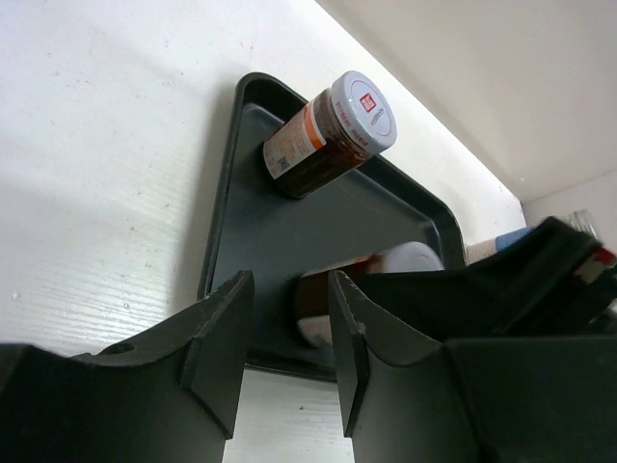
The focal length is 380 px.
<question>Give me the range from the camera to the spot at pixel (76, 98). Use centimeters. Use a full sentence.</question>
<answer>The spot at pixel (76, 98) lies at roughly 22.3 cm from the camera.</answer>
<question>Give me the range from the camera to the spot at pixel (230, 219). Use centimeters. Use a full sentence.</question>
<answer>The spot at pixel (230, 219) lies at roughly 27.1 cm from the camera.</answer>
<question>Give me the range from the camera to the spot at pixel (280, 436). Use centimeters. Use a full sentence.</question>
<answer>The spot at pixel (280, 436) lies at roughly 23.9 cm from the camera.</answer>
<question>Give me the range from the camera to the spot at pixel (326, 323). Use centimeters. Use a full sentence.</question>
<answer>The spot at pixel (326, 323) lies at roughly 25.0 cm from the camera.</answer>
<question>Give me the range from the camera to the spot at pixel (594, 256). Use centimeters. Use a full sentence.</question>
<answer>The spot at pixel (594, 256) lies at roughly 14.0 cm from the camera.</answer>
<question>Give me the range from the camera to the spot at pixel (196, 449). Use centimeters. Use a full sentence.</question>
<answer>The spot at pixel (196, 449) lies at roughly 7.9 cm from the camera.</answer>
